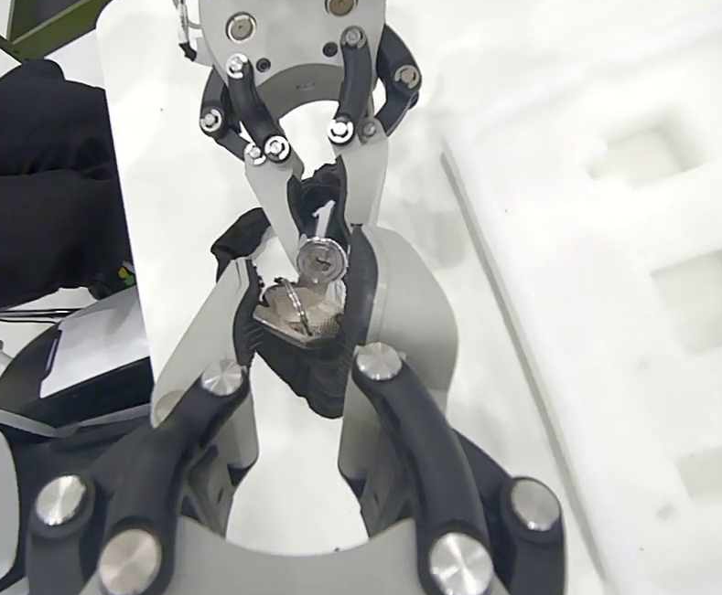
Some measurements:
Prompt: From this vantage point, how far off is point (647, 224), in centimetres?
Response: 26.0cm

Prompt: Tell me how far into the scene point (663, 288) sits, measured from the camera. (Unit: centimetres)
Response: 25.5cm

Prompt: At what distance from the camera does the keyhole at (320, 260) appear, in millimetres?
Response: 152mm

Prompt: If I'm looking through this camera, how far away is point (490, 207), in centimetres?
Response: 27.8cm

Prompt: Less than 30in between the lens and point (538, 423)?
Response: yes

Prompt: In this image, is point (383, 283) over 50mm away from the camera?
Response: yes

